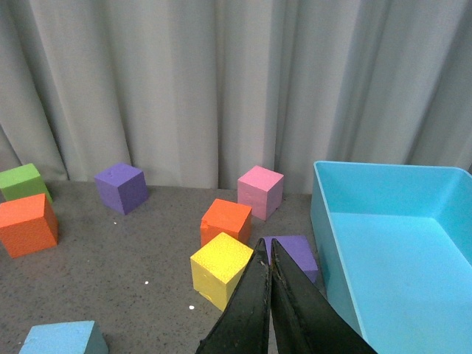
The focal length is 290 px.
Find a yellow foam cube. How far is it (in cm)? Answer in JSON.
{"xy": [221, 268], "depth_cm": 33.3}
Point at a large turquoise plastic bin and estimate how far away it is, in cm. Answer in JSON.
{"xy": [399, 244], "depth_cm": 45.7}
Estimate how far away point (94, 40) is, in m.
0.437
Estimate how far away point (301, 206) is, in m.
0.545
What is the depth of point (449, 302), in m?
0.371
